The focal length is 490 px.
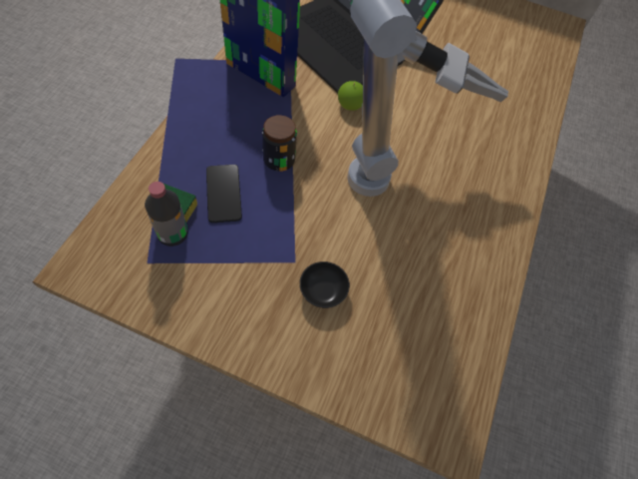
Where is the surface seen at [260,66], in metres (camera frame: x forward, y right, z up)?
(1.285, -0.152, 0.451)

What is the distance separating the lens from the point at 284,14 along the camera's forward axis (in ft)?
3.621

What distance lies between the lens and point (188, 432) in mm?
1490

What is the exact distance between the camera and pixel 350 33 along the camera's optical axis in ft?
4.758

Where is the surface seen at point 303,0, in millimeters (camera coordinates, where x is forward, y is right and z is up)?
(1528, -48, 741)

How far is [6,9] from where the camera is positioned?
7.654 feet

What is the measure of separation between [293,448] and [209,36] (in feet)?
6.143

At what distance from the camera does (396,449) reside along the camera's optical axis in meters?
0.910

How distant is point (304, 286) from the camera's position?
1.040 m

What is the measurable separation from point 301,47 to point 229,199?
54.9cm

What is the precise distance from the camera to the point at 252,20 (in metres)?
1.180

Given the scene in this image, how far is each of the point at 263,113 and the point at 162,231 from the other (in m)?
0.449

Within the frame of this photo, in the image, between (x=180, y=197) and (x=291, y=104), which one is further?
(x=291, y=104)

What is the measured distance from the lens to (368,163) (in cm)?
108.8

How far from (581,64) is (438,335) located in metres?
2.094

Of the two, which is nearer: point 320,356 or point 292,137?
point 320,356

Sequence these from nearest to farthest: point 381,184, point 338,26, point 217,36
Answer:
1. point 381,184
2. point 338,26
3. point 217,36
